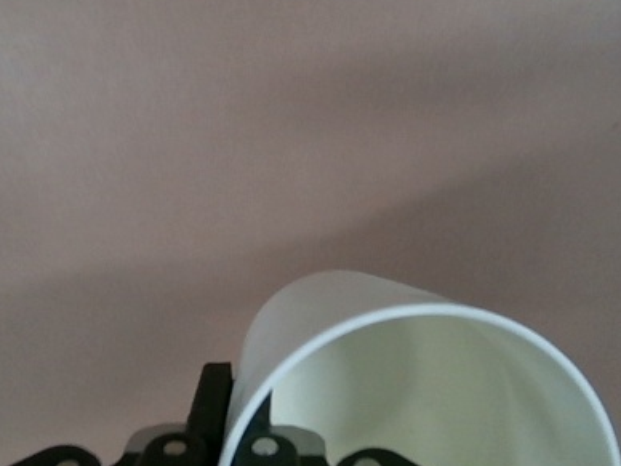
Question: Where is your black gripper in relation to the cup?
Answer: My gripper is at the cup's rim, with one finger inside it and another just outside.

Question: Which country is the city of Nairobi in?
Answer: Nairobi is in Kenya.

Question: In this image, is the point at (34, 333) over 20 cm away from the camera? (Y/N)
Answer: Y

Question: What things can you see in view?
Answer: I can see a white cup, parts of my black gripper and a plain pinkish-brown surface.

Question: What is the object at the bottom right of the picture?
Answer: It is a white cup with its open end facing the camera.

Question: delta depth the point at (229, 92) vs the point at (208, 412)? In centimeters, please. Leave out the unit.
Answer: 14.5

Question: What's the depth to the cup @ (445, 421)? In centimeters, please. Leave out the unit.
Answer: 19.2

